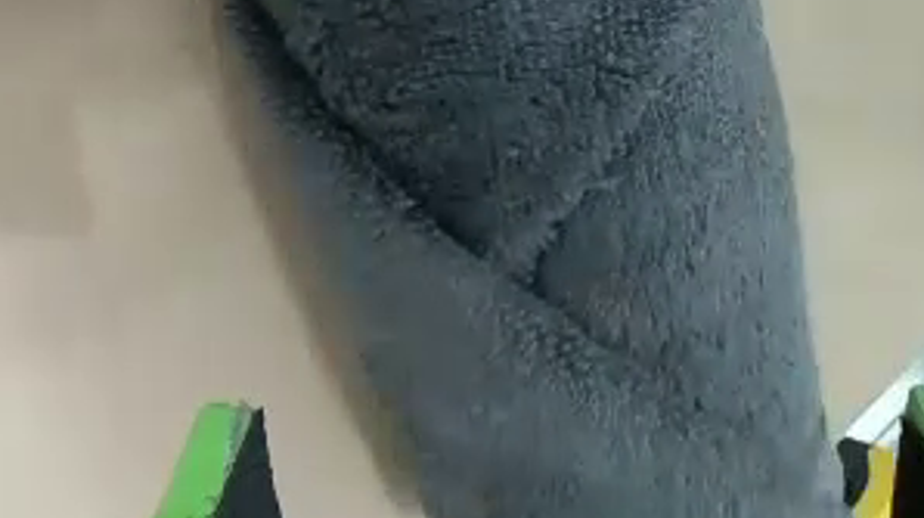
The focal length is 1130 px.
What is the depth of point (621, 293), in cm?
17.2
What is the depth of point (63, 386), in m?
0.193
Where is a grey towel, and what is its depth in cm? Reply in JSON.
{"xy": [497, 23], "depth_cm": 15.3}
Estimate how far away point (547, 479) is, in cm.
17.5
